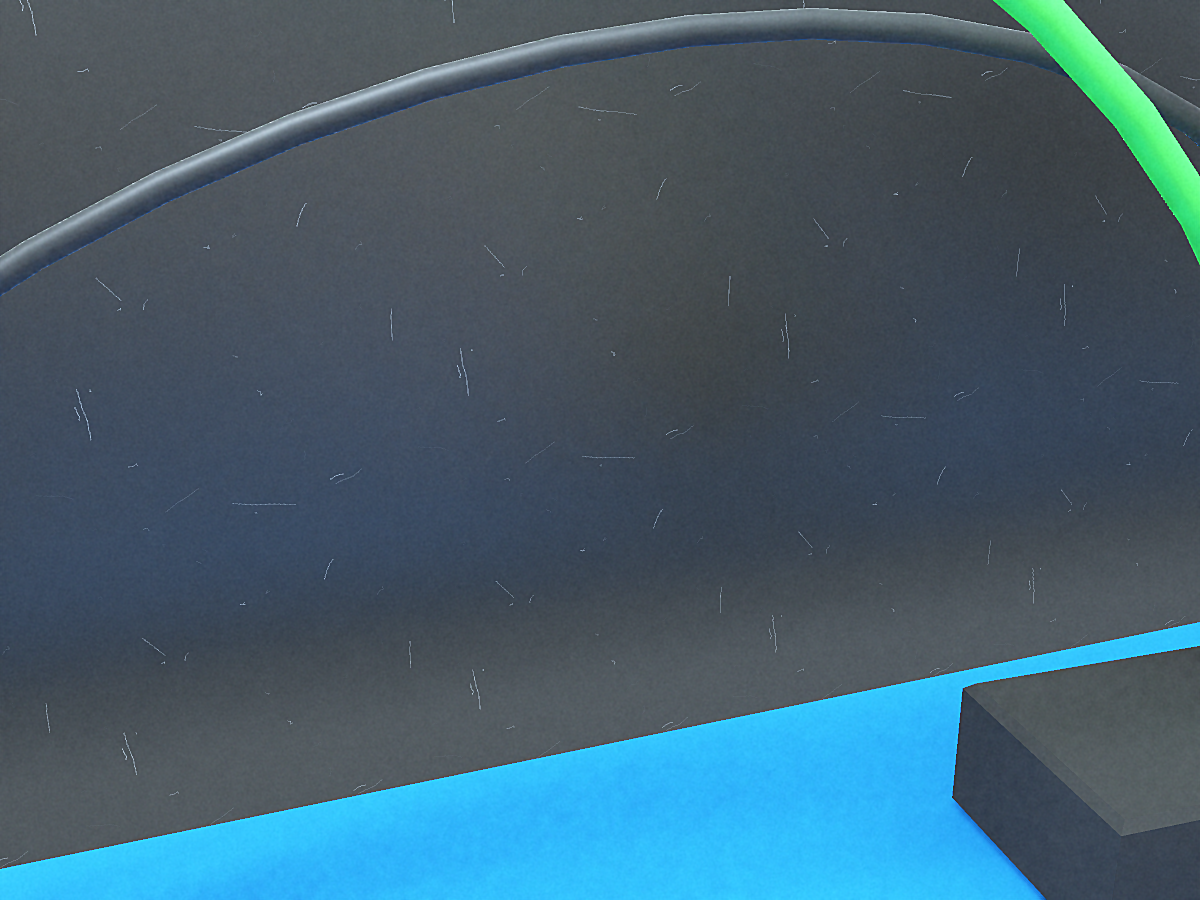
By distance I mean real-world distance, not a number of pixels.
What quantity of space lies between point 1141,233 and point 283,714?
0.289 metres

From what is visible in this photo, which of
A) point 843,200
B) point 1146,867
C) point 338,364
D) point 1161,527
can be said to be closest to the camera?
point 1146,867

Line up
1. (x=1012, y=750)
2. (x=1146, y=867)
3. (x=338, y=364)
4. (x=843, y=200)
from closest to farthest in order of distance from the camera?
(x=1146, y=867)
(x=1012, y=750)
(x=338, y=364)
(x=843, y=200)

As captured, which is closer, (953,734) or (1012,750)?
(1012,750)

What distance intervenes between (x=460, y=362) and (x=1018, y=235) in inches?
6.71

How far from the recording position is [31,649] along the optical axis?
0.357m

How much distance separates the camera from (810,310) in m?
0.404

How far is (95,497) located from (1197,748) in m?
0.257

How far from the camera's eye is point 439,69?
0.735 feet

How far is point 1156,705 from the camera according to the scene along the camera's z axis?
1.027 feet

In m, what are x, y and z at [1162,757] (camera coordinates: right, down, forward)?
(0.115, 0.063, 0.294)

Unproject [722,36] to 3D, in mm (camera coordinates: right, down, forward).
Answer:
(20, -66, 230)

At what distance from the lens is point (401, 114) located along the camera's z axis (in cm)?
34.6

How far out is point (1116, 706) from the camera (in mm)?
313

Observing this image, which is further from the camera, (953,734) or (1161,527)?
(1161,527)

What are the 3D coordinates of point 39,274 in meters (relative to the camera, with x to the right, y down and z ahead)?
(-0.128, -0.040, 0.329)

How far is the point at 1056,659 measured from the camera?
0.400m

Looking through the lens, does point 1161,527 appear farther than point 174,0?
Yes

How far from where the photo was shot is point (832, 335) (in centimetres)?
41.0

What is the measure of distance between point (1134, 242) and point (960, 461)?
0.084 metres

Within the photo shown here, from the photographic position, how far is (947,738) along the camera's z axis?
14.26 inches

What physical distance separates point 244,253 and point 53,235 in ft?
0.414

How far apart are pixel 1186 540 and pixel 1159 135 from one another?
29.0 centimetres
